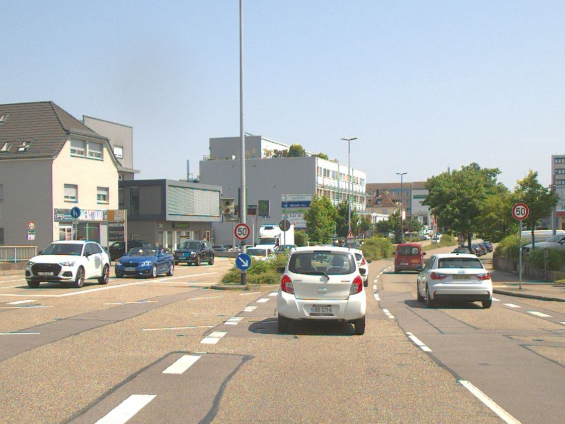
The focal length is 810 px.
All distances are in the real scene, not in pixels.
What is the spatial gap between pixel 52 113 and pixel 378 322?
54.3 meters

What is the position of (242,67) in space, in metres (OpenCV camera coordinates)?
(-1.43, -4.97, 29.66)

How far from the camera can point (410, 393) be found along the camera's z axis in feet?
28.7

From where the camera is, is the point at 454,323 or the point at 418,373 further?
the point at 454,323

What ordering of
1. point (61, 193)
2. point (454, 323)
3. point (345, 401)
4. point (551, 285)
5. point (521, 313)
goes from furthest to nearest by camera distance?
point (61, 193) → point (551, 285) → point (521, 313) → point (454, 323) → point (345, 401)

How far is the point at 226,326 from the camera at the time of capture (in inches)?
623

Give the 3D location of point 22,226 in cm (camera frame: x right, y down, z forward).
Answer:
(-1992, 105, 6229)

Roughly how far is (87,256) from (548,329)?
59.7ft

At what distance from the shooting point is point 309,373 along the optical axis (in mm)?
10041

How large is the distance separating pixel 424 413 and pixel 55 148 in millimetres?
58177

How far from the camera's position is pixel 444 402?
8233 mm

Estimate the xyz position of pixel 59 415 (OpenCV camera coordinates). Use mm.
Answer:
(-2021, 1755, 7297)

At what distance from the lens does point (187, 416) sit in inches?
287

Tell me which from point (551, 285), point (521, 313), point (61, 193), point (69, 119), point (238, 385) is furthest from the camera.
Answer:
point (69, 119)

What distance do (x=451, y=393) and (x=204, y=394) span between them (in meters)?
2.66

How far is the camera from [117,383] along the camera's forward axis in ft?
29.9

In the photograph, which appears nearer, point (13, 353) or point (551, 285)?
point (13, 353)

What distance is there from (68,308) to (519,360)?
1165 cm

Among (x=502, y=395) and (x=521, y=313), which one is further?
(x=521, y=313)

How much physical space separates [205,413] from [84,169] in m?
60.6

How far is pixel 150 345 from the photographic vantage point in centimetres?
1245

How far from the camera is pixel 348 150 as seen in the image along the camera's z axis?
71681 mm

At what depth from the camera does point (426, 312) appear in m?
19.7
